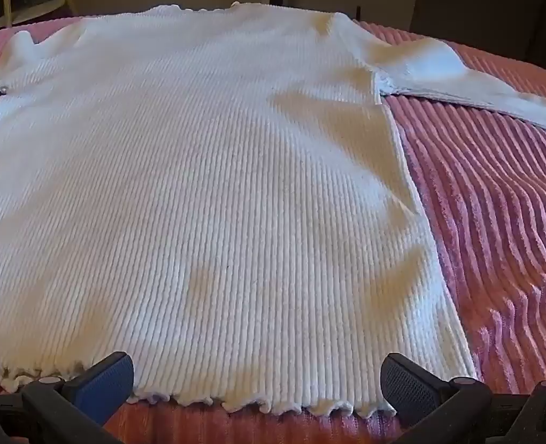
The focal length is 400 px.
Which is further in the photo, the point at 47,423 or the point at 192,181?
the point at 192,181

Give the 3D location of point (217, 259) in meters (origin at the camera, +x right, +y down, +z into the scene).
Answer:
(-0.035, 0.023, 0.252)

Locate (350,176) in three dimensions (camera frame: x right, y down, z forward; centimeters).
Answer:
(5.9, -3.5, 30.1)

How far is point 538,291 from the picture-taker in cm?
22.9

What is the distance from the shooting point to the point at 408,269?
0.796 ft

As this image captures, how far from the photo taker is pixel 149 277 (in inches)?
9.51

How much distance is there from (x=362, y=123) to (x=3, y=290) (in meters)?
0.316

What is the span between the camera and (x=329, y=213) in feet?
0.908

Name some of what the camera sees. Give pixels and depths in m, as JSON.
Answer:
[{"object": "bed", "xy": [545, 250], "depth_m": 0.255}]

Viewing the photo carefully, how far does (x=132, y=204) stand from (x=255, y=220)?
3.66 inches

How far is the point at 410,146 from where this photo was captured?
334 mm

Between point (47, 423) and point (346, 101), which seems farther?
point (346, 101)

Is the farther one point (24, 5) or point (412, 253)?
point (24, 5)

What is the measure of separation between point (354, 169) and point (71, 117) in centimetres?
27.8

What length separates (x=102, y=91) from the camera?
0.389 m

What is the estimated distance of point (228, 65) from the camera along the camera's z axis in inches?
16.67

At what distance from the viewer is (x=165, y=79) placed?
0.401 m

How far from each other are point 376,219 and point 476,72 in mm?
322
